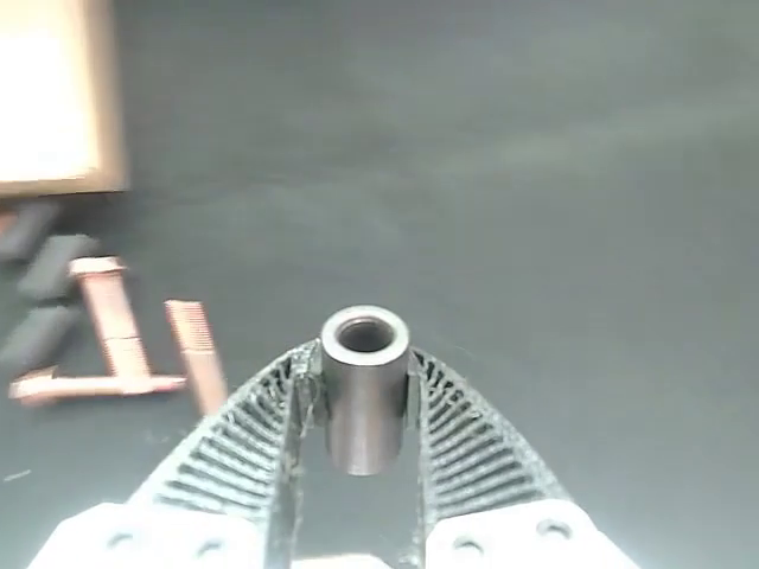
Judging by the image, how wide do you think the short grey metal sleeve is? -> 0.8 inches
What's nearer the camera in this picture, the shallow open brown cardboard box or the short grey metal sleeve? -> The short grey metal sleeve
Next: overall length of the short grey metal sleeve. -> 1.7 inches
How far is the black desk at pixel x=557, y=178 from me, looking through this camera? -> 12.9 inches
